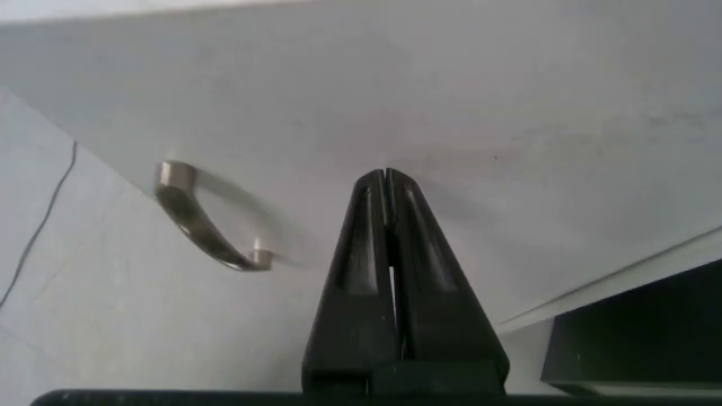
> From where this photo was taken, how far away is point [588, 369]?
It's roughly 63.7 centimeters from the lens.
